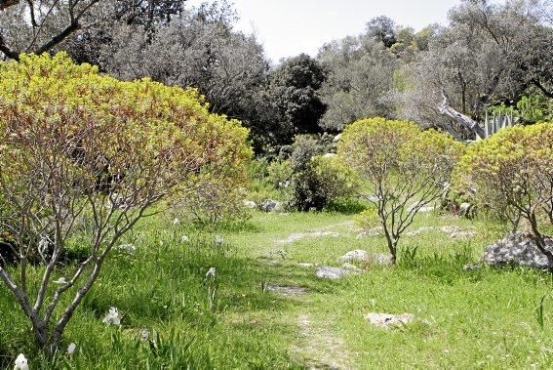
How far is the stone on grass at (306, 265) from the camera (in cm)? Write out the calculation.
Edges: (298, 265), (316, 265)
Physical size ~ 35.7 cm
Apparent size = 316 - 298 = 18 px
Focal length ~ 490 px
Depth = focal length * physical size / apparent size = 490 * 35.7 / 18 = 971.8 cm
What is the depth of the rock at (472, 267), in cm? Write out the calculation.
Edges: (463, 267), (480, 267)
Physical size ~ 30.0 cm
Apparent size = 480 - 463 = 17 px
Depth = focal length * physical size / apparent size = 490 * 30.0 / 17 = 864.7 cm
